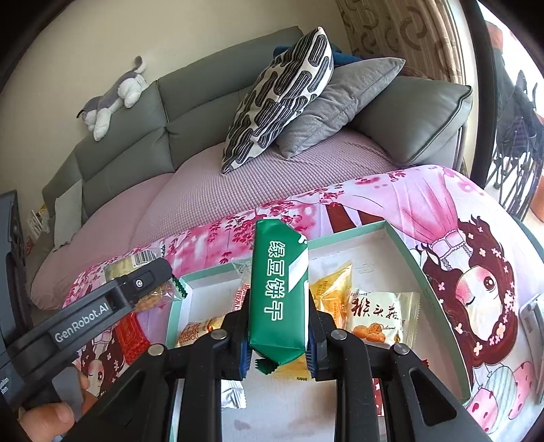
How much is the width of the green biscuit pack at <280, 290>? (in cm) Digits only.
2.6
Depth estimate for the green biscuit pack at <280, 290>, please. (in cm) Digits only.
8.9
